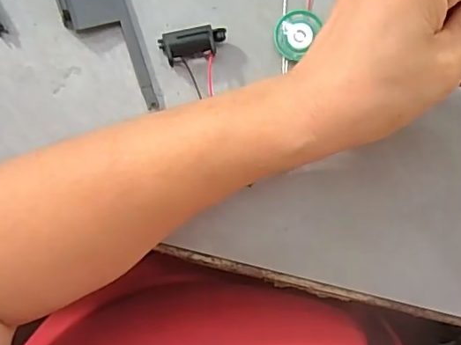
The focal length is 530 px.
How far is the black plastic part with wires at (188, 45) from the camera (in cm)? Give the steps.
Edge pixels: (160, 49), (226, 30)
Actual size ≈ 3.8 cm
Apparent size = √((226 − 160)² + (49 − 30)²) = 69 px
Depth = focal length × actual size / apparent size = 530 × 3.8 / 69 = 29.2 cm
